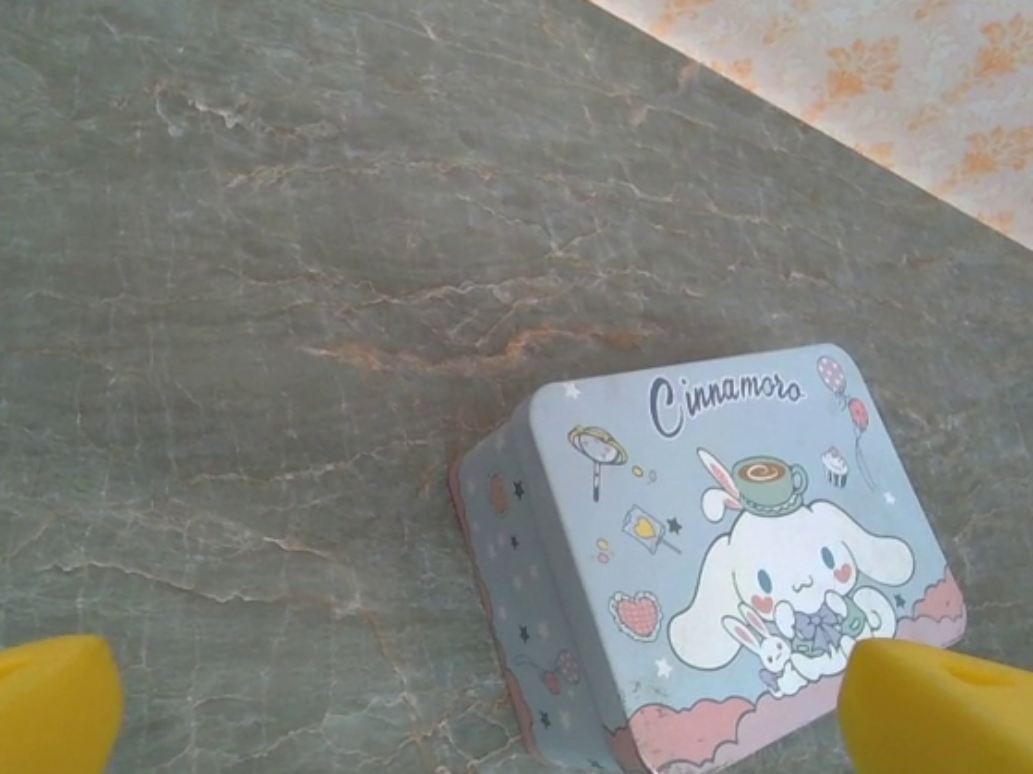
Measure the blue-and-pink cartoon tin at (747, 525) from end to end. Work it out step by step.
Real size: about 18.3 cm
Opposite edges: (496, 640), (896, 457)
Size in pixels = sqrt((896 - 496)^2 + (640 - 457)^2) = 440 px
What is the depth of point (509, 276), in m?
0.354
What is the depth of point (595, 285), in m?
0.376
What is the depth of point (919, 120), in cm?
54.8
